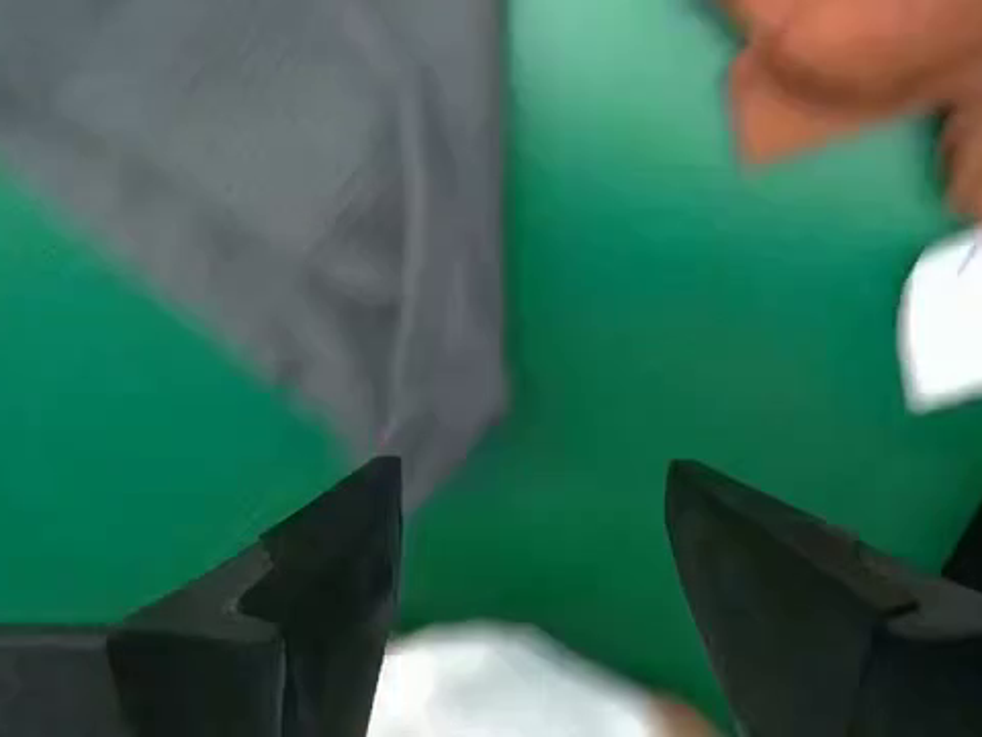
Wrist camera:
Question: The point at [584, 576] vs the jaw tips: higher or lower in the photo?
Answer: lower

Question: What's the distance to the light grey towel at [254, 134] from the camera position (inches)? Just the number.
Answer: 8

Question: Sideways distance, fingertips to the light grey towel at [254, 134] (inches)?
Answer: left by 3

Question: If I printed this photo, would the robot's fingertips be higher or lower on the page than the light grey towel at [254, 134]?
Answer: lower

